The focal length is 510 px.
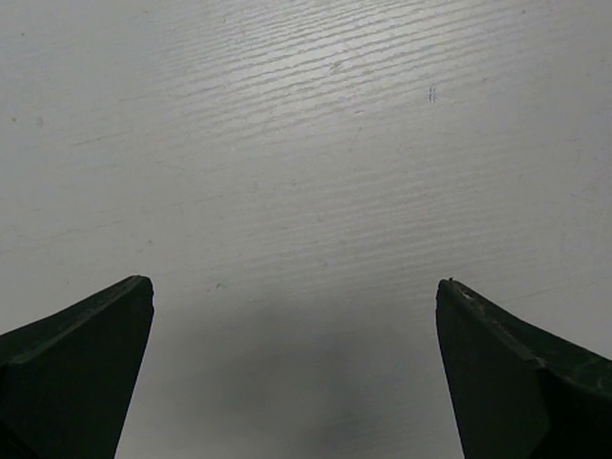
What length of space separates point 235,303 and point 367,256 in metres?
0.072

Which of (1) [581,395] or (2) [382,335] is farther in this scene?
(2) [382,335]

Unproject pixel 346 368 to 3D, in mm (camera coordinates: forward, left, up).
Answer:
(267, -21, -73)

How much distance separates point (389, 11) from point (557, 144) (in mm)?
105

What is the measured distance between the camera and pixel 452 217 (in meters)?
0.255

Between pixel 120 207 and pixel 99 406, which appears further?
pixel 120 207

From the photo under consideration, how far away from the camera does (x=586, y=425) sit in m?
0.067

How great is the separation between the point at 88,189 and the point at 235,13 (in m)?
0.116

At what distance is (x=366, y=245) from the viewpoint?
25.9 centimetres

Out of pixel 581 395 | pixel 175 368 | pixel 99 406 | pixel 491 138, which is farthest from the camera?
pixel 175 368

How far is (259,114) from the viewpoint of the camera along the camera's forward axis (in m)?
0.254

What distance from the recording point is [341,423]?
0.889ft

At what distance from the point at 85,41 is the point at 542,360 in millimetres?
253

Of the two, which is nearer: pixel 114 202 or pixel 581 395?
pixel 581 395

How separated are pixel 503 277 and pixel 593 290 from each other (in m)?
0.046

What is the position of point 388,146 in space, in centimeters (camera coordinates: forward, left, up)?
(25.3, -4.1, 4.1)

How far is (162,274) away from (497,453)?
0.202 meters

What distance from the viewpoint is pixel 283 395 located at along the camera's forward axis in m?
0.271

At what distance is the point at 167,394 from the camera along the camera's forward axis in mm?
274

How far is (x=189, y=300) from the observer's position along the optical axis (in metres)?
0.267

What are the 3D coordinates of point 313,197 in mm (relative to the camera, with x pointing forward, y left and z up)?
(258, -4, 16)

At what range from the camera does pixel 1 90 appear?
25.9 centimetres

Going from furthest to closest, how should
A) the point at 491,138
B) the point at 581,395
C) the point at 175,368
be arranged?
the point at 175,368 > the point at 491,138 > the point at 581,395
